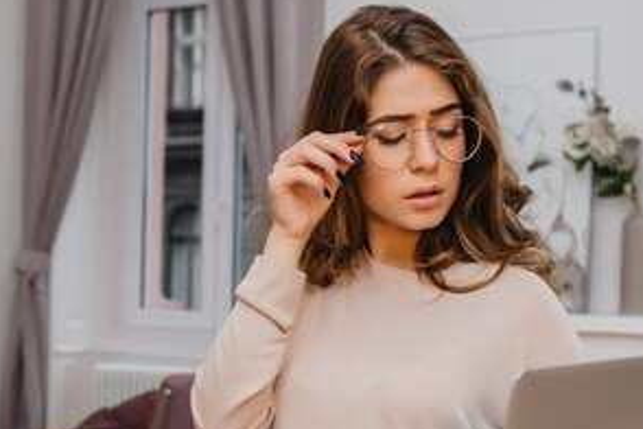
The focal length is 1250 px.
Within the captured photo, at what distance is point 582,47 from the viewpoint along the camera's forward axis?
4561mm

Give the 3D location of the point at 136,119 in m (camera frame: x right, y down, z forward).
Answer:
(-0.89, -0.46, 6.07)

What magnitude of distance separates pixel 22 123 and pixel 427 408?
16.2ft

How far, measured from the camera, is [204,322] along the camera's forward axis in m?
5.76

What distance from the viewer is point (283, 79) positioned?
16.8 feet

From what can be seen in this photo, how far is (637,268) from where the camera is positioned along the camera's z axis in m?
4.21

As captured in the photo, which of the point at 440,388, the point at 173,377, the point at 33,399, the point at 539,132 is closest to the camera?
the point at 440,388

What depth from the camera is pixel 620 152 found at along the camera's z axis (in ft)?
14.2

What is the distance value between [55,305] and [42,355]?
0.29 m

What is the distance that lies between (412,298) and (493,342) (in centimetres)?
11

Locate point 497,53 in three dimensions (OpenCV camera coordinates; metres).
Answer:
(0.67, -0.61, 4.74)

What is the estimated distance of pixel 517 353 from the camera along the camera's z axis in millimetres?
1339

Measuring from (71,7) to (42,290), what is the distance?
4.25ft

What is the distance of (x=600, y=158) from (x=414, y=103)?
3042mm

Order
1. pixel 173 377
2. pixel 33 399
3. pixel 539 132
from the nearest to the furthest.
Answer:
pixel 173 377 → pixel 539 132 → pixel 33 399

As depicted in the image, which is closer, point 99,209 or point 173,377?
point 173,377

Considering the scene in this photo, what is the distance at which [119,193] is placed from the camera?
20.0 ft

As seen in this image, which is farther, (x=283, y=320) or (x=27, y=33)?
(x=27, y=33)

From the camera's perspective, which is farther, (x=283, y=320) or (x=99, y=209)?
(x=99, y=209)

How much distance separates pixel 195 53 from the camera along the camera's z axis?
19.6ft

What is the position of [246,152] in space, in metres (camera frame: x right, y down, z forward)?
(-0.32, -0.26, 5.29)

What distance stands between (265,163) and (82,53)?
3.75 ft

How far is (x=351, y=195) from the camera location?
145 centimetres
